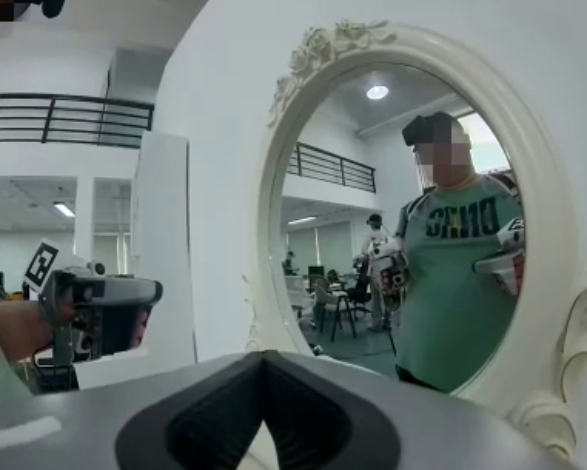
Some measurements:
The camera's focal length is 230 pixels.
(1) hey which is further back, pixel x=308, y=53 or pixel x=68, y=110
Solution: Pixel x=68, y=110
(2) distance from camera to pixel x=177, y=219? A rough figure will do.
Solution: Approximately 1088 millimeters
(3) Say the depth of pixel x=100, y=171. A rough figure will do.
Solution: Approximately 2365 millimeters
(4) Which would the camera see as farther away: pixel x=282, y=321 or pixel x=80, y=117?
Solution: Pixel x=80, y=117
(5) How far is pixel x=279, y=147 from me, looking through this camera? A rough figure will do.
Solution: Approximately 482 millimeters
